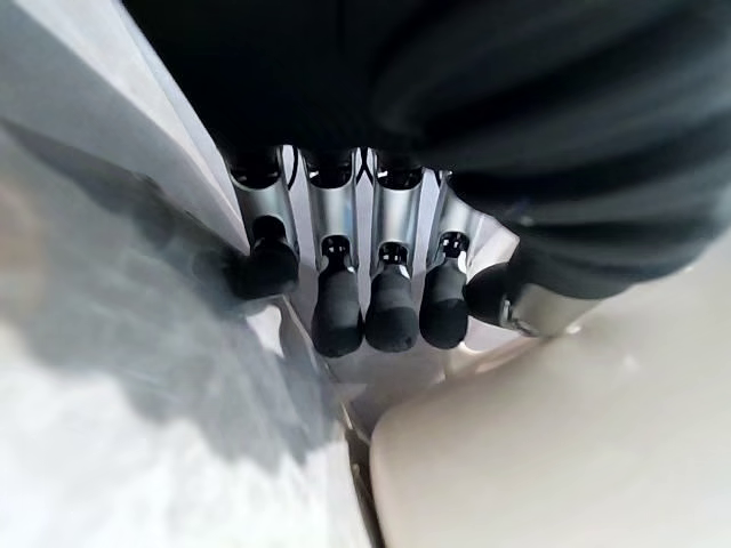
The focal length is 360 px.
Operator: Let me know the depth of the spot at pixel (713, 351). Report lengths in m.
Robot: 0.130 metres
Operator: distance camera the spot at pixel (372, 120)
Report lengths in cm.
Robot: 6.6 centimetres
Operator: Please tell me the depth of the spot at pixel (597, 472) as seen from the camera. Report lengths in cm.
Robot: 8.6 centimetres
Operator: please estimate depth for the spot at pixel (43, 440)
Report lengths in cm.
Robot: 4.3 centimetres
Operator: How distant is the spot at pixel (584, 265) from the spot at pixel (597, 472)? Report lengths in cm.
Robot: 5.1 centimetres
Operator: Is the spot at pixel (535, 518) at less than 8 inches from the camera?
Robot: yes
